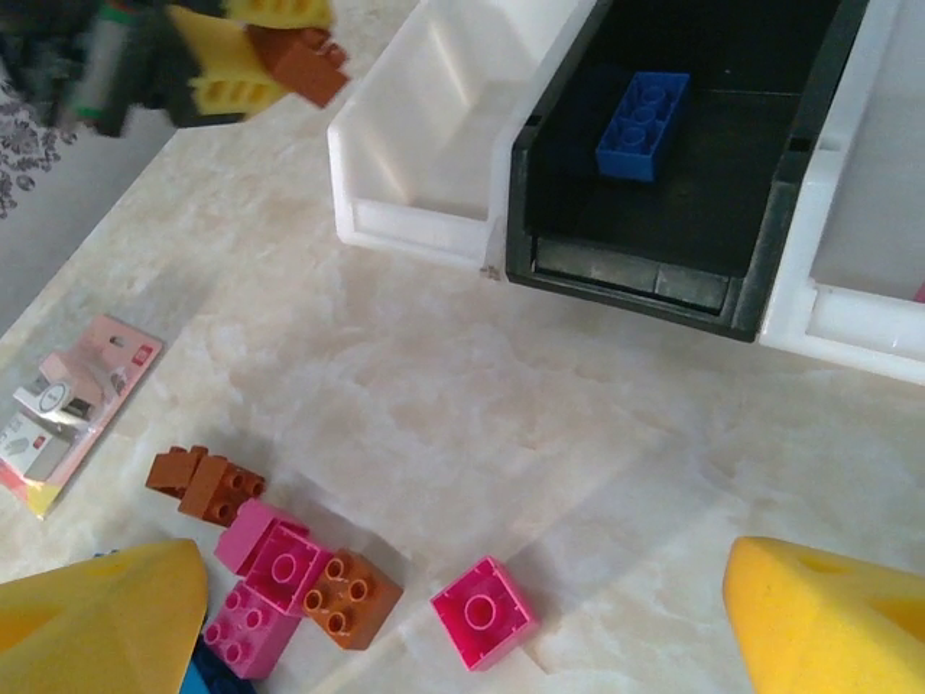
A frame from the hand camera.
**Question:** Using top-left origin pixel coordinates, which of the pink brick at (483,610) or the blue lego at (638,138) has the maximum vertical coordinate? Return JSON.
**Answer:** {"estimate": "the pink brick"}

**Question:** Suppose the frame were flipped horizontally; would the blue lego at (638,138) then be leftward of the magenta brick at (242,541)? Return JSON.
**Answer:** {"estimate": "yes"}

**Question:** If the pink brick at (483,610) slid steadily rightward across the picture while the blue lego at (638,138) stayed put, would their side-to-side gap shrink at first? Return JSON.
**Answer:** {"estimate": "yes"}

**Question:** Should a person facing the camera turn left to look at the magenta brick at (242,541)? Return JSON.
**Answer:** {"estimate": "no"}

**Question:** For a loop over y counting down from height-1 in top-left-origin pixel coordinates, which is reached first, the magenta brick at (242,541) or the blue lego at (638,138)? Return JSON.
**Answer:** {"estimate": "the magenta brick"}

